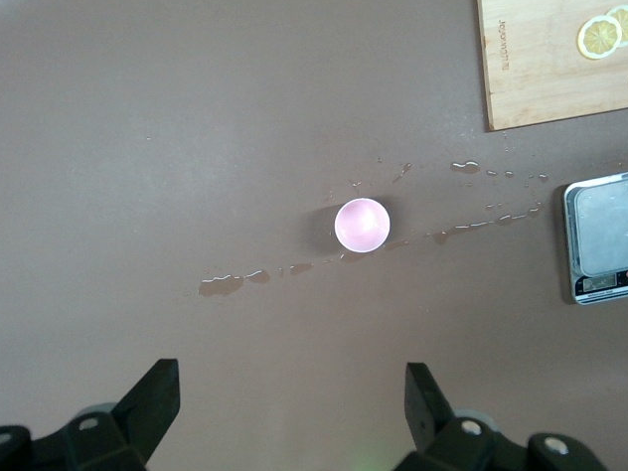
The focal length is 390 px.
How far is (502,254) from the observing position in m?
0.63

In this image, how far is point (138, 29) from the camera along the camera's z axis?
572 millimetres

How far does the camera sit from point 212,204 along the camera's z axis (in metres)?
0.62

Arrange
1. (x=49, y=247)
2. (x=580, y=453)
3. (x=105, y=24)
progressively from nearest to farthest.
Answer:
1. (x=580, y=453)
2. (x=105, y=24)
3. (x=49, y=247)

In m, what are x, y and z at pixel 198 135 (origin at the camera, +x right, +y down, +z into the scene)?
(-0.179, -0.155, 0.598)

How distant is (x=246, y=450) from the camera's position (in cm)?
68.8

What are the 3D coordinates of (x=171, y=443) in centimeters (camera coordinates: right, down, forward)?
(-25.6, 37.4, 68.5)

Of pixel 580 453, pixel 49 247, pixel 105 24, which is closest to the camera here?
pixel 580 453

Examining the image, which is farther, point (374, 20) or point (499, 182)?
point (499, 182)

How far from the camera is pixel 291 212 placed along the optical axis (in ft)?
2.03

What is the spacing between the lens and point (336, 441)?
0.69m

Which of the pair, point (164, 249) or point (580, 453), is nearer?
point (580, 453)

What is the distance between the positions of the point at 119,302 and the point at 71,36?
16.36 inches

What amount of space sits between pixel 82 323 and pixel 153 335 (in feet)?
0.39

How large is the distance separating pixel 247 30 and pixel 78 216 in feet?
1.30

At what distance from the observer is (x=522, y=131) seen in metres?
0.60

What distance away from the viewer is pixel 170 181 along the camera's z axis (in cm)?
61.0

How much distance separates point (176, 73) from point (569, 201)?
2.090ft

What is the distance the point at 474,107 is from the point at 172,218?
50.7cm

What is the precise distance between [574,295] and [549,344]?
0.324ft

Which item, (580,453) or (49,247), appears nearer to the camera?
(580,453)

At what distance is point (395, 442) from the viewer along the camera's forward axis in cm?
68.7

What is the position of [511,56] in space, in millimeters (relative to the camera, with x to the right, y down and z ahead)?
(295, -268, 571)
